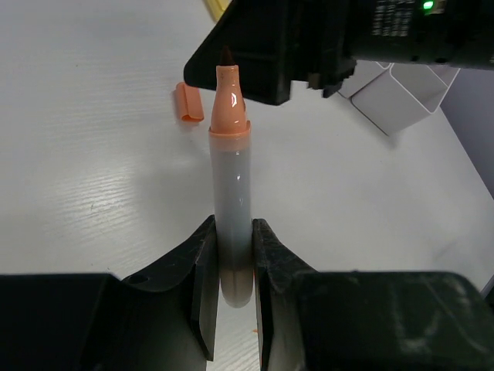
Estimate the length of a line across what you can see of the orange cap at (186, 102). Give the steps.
True size ≈ 2.3 cm
Endpoints: (177, 104), (200, 100)
Size in the image = sqrt((200 - 177)^2 + (104 - 100)^2) = 23 px
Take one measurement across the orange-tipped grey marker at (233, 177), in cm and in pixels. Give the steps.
True size ≈ 1.3 cm
Endpoints: (213, 177), (249, 177)
Size in the image = 249 - 213 = 36 px
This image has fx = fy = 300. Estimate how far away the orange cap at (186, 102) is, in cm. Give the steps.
Distance from the camera = focal length * true size / size in the image = 300 * 2.3 / 23 = 30.0 cm
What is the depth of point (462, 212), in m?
0.503
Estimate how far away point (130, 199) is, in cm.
24.3
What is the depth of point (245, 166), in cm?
10.6
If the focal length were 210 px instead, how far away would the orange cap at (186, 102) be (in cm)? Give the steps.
Distance from the camera = focal length * true size / size in the image = 210 * 2.3 / 23 = 21.0 cm
